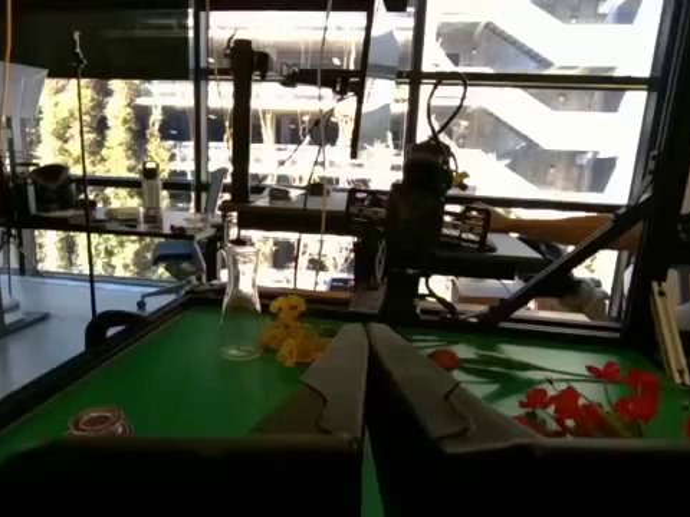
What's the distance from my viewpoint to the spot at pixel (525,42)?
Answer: 3.04 metres
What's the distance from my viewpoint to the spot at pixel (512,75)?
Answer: 3.12 metres
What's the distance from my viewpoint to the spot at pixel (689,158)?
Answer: 0.65 metres
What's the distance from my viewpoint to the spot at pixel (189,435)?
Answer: 0.42 metres
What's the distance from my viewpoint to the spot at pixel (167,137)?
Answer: 3.31 metres
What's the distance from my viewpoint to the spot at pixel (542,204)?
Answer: 3.30 metres
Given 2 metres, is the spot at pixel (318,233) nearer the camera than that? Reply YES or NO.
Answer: YES
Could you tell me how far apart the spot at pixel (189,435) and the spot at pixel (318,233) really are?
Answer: 0.72 metres
